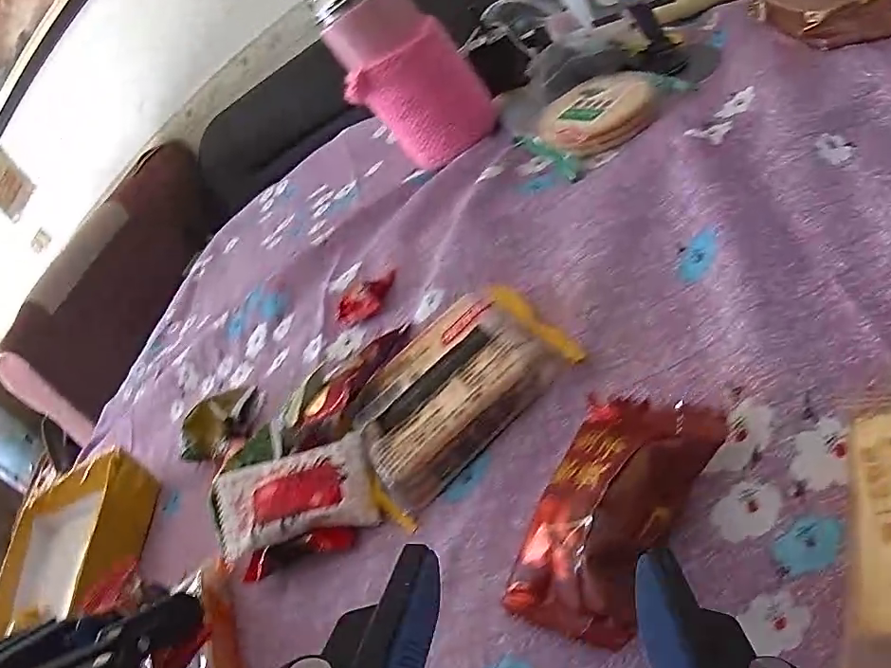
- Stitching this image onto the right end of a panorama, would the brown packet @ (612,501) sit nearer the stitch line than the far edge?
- no
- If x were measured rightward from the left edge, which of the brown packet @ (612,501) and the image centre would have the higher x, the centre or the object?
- the object
